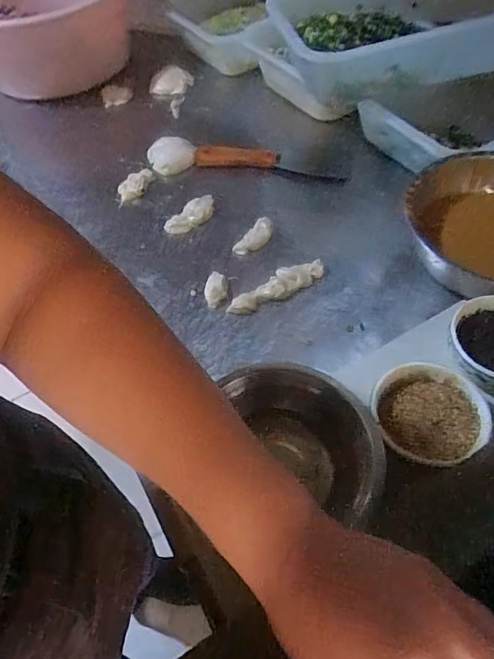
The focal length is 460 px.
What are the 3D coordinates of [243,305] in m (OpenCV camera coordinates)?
(-0.005, -0.028, 0.528)

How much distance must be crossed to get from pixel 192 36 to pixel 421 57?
0.533 metres

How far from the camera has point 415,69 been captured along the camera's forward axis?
591 millimetres

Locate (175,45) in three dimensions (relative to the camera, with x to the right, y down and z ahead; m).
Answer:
(-0.151, -0.605, 0.976)

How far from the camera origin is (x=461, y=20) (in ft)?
1.656

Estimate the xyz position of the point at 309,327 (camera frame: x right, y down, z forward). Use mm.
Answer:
(70, -2, 516)

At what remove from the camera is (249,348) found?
1.687 ft

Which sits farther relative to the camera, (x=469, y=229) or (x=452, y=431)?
(x=469, y=229)

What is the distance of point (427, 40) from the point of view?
53.5 cm

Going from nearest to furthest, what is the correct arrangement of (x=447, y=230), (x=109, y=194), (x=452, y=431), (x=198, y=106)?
1. (x=452, y=431)
2. (x=447, y=230)
3. (x=109, y=194)
4. (x=198, y=106)

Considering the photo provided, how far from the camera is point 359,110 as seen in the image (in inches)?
26.32

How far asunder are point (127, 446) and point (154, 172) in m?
0.553

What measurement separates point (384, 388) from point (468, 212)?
0.287m

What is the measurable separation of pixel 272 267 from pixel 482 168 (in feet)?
0.887

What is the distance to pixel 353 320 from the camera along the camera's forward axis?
518 mm

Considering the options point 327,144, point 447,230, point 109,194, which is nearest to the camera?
point 447,230

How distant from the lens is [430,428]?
0.393m

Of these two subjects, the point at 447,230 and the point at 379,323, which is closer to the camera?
the point at 379,323

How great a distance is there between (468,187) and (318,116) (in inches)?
11.76

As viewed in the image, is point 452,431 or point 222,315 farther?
point 222,315

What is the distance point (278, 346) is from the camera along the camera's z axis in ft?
1.666

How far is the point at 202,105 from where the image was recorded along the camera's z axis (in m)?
1.000

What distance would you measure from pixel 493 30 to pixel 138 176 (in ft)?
1.616
